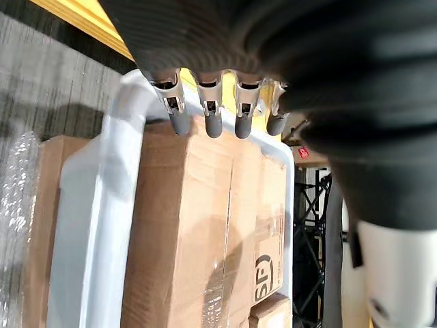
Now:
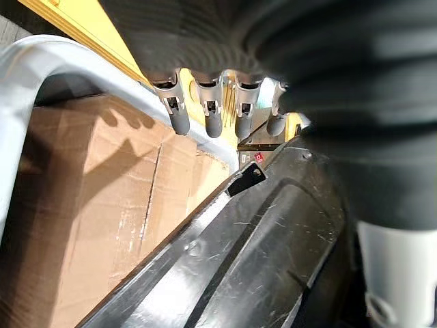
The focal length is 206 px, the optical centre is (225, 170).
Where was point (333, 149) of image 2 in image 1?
on the gripper
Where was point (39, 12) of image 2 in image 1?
[108, 45]
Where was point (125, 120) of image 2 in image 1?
[206, 136]
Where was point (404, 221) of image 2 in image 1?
on the gripper
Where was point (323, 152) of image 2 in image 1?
on the gripper
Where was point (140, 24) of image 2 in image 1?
on the gripper
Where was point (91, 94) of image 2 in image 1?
hidden
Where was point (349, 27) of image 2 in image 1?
on the gripper
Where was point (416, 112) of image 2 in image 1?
on the gripper
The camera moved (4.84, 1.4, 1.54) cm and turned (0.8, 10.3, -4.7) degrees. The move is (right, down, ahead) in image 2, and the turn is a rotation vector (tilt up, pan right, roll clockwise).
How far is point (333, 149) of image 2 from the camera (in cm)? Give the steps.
In image 1: it moves with the camera, so can't triangulate
Depth: about 6.2 cm
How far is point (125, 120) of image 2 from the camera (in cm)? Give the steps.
In image 1: (206, 136)
Lens distortion: small
Corrected for the turn = (206, 136) rotated by (-0.8, -10.3, 4.7) degrees = (171, 135)
Disparity in x = 171 - 125 = 46 px
Pixels from centre = 171 - 225 = -54 px
Depth = (focal length * move right - pixels from centre * move ahead) / disparity = (206 * 4.84 - (-54) * 1.54) / 46 = (997.04 - (-83.16)) / 46 = 1080.2 / 46 = 23.5 cm
